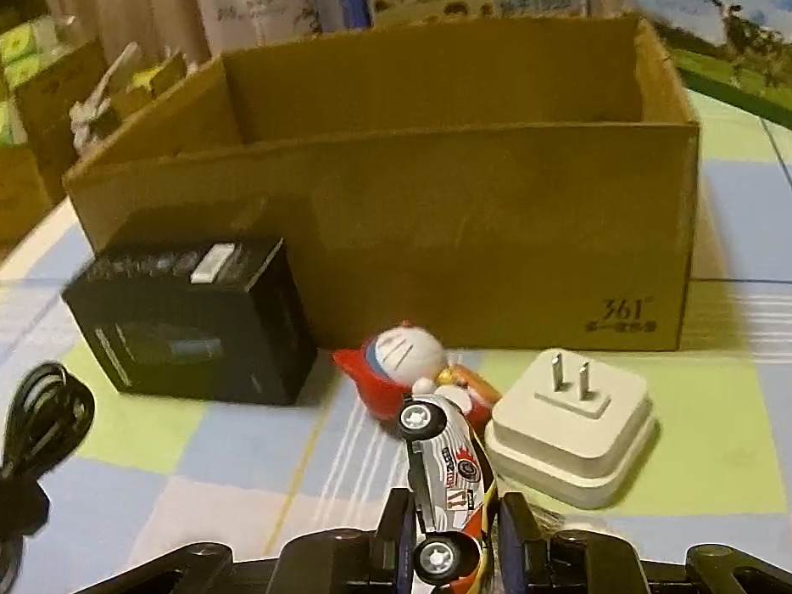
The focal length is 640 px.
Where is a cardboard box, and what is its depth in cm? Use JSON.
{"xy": [770, 11], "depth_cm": 47.0}
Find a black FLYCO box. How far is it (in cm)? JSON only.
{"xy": [209, 322], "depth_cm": 29.4}
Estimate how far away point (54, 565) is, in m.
0.257
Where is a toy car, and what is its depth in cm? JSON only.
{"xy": [449, 467], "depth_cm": 13.6}
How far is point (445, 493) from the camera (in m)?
0.132
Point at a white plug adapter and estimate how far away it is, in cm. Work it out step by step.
Pixel: (577, 421)
Edges: (502, 398), (640, 454)
Size in the image = √((640 − 502)² + (454 − 398)²) = 149 px
Physical size ≈ 6.5 cm
Distance from the camera = focal length × physical size ÷ size in the image = 640 × 6.5 ÷ 149 = 27.9 cm
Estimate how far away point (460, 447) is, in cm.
14.0
